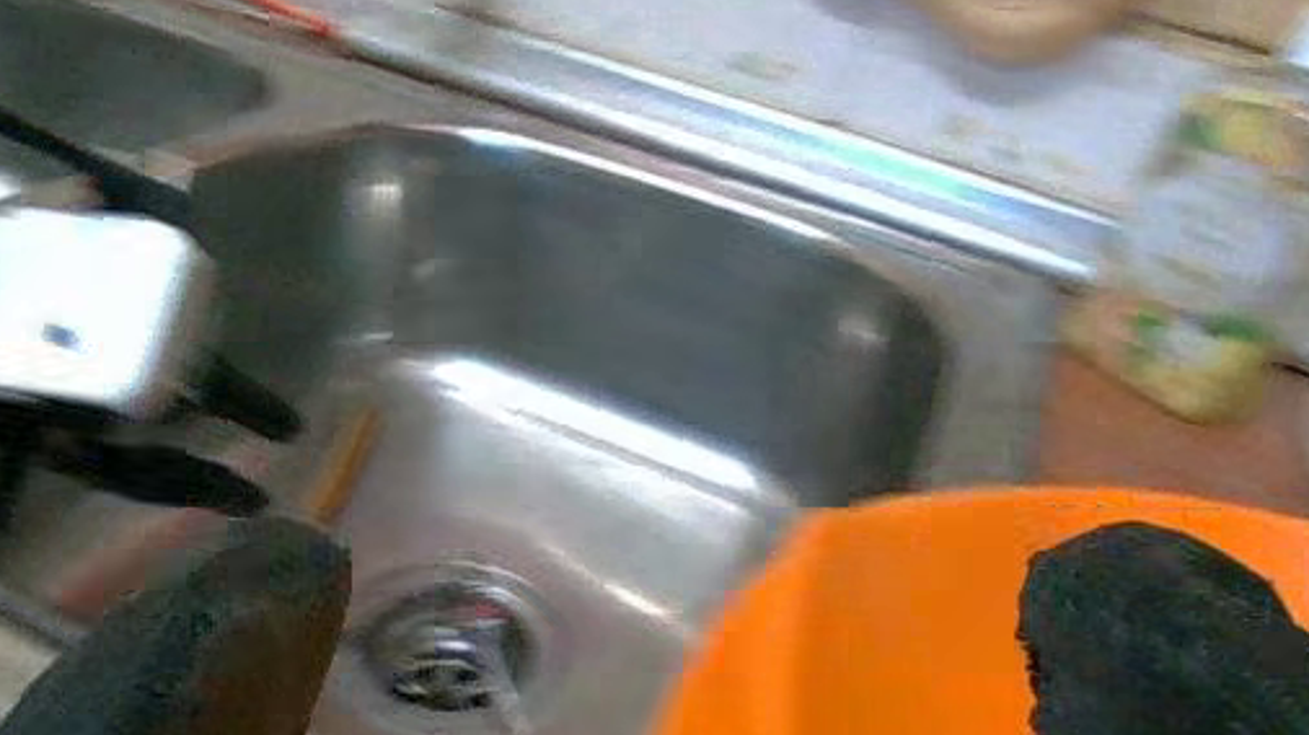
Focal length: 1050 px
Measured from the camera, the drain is forty-eight centimetres away.
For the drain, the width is eight centimetres.
